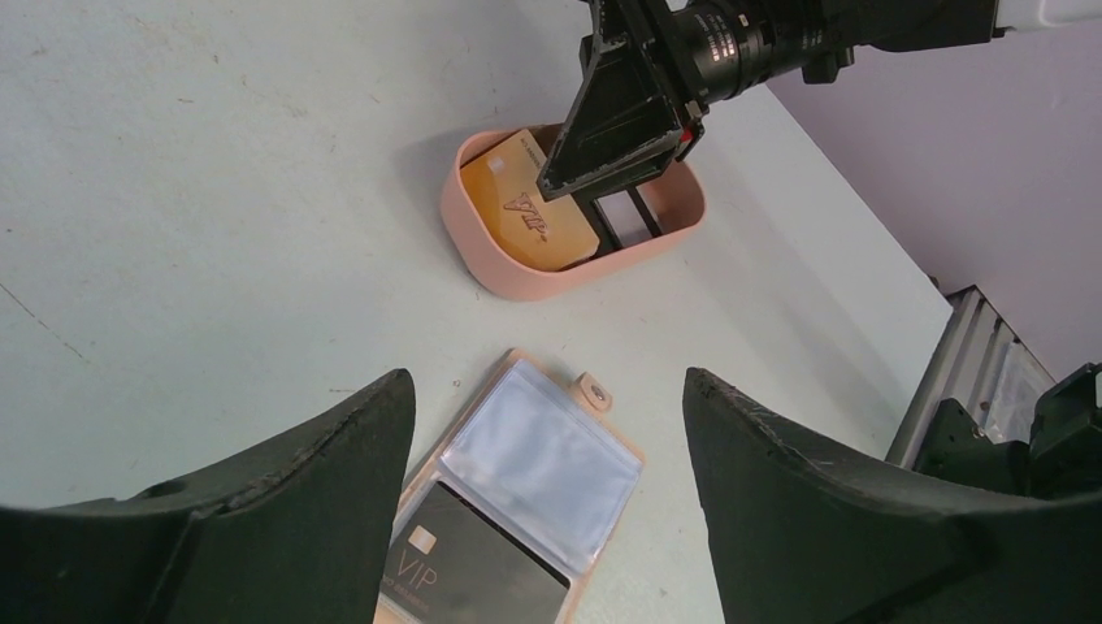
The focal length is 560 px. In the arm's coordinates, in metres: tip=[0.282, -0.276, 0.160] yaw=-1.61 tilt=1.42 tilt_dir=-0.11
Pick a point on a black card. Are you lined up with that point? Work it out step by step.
Black card: at (464, 577)
Going straight down, the gripper lands at: (409, 493)
Gap right in the picture ~ 0.027 m
Gap up in the picture ~ -0.037 m
Picture right, in the arm's axes = (cos(yaw), sin(yaw)) = (cos(-1.61), sin(-1.61)) = (-0.039, -0.999)
Picture up, in the arm's axes = (-sin(yaw), cos(yaw)) = (0.999, -0.039)
Move = gap right * picture right + gap up * picture up = 0.027 * (-0.039, -0.999) + (-0.037) * (0.999, -0.039) = (-0.038, -0.026) m
Goal = tip + move = (0.282, -0.276) + (-0.038, -0.026) = (0.244, -0.302) m
Distance to move = sqrt((-0.038)**2 + (-0.026)**2) = 0.046 m
Lined up (within 0.02 m)? 0.046 >= 0.02, so no
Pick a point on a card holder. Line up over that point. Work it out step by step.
Card holder: at (533, 462)
Going straight down, the gripper lands at: (409, 493)
Gap right in the picture ~ 0.060 m
Gap up in the picture ~ 0.020 m
Picture right, in the arm's axes = (cos(yaw), sin(yaw)) = (cos(-1.61), sin(-1.61)) = (-0.039, -0.999)
Picture up, in the arm's axes = (-sin(yaw), cos(yaw)) = (0.999, -0.039)
Move = gap right * picture right + gap up * picture up = 0.060 * (-0.039, -0.999) + 0.020 * (0.999, -0.039) = (0.018, -0.061) m
Goal = tip + move = (0.282, -0.276) + (0.018, -0.061) = (0.300, -0.337) m
Distance to move = sqrt(0.018**2 + (-0.061)**2) = 0.064 m
Lined up to begin with (within 0.02 m)? 0.064 >= 0.02, so no
